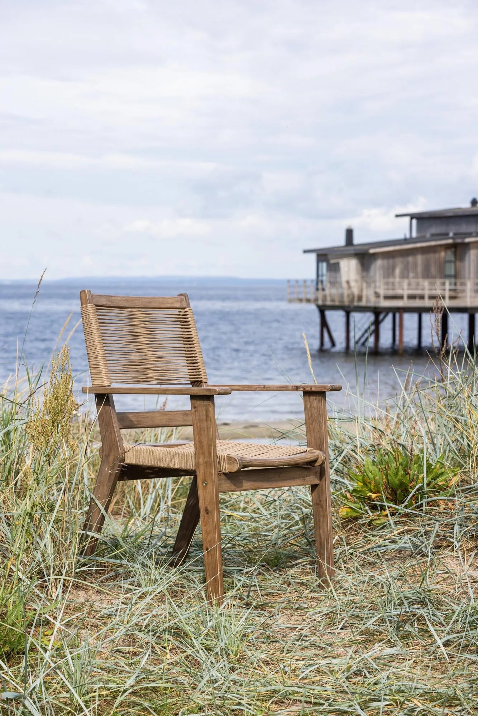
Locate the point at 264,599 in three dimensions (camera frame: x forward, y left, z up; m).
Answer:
(2.95, -0.10, -0.91)

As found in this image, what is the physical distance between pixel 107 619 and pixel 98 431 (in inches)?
134

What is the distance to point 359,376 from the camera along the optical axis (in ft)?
74.0

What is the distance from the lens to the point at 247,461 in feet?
8.96

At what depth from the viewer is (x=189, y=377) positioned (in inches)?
144

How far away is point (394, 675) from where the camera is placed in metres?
2.28

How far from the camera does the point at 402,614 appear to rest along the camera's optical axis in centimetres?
273

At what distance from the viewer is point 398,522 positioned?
3631 mm

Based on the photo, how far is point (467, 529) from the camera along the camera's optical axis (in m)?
3.39

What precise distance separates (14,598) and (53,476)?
20.1 inches

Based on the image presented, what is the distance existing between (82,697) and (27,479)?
86cm

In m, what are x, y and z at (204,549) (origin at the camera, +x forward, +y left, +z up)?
(2.73, 0.12, -0.67)

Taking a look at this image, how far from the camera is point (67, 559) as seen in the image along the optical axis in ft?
9.18

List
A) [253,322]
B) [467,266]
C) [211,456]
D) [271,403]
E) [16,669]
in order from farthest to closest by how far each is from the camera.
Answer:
[253,322], [467,266], [271,403], [211,456], [16,669]

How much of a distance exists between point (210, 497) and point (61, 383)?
66cm

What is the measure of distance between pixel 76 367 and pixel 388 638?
20.7m

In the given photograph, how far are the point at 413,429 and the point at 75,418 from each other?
2878 millimetres

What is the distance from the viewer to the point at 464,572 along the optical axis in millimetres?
3080

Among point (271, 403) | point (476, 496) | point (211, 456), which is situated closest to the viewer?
point (211, 456)

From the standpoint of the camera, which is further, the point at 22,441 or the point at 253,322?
the point at 253,322

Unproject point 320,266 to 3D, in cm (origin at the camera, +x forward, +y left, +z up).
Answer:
(3231, -337, 380)

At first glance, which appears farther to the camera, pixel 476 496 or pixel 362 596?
pixel 476 496

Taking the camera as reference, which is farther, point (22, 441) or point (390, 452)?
point (390, 452)
